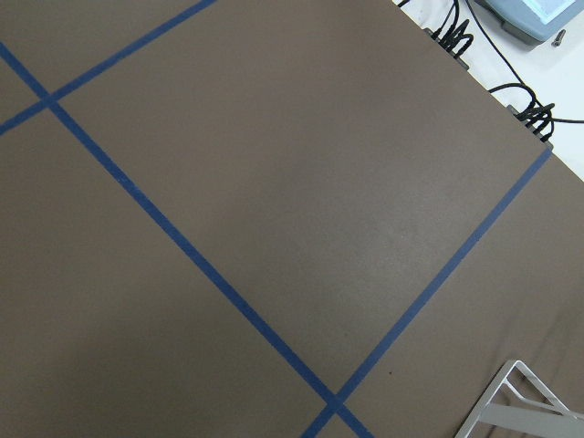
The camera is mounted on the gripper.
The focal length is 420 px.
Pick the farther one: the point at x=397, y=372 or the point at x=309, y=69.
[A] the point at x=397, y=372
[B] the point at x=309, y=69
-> [B]
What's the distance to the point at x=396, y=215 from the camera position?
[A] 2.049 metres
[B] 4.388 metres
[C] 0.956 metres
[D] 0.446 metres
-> [D]
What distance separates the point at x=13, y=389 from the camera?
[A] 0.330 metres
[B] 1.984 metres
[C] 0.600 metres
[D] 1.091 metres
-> [A]
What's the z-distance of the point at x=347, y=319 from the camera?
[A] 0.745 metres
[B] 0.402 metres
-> [B]
